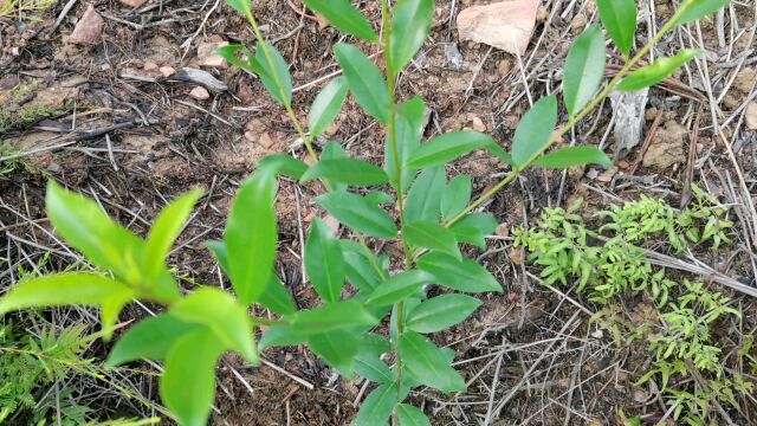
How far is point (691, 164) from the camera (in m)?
0.60
